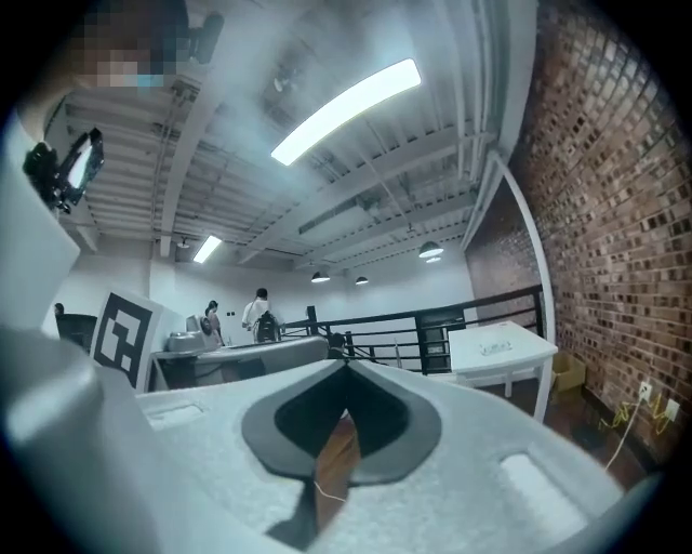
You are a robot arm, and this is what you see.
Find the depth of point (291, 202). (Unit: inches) 101.7
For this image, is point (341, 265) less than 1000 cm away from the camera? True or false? True.
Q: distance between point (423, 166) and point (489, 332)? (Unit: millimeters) 2431
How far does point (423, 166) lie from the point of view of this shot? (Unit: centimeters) 211.9
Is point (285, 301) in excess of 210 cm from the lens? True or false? True.
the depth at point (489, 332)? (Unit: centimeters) 106.4
